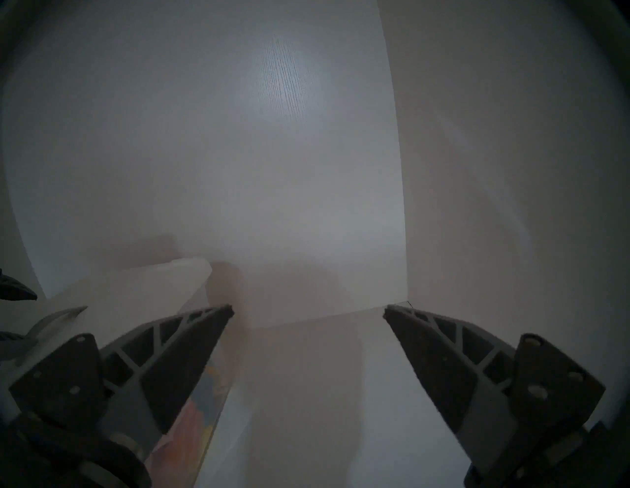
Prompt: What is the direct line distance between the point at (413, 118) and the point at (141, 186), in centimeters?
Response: Approximately 51.7cm

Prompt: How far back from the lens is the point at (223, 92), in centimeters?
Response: Approximately 39.6cm

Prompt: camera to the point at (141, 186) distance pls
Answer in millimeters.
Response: Approximately 443mm

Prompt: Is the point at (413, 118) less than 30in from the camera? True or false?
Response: True

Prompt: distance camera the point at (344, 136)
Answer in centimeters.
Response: Approximately 43.0cm

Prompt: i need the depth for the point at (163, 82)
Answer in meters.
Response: Approximately 0.382m

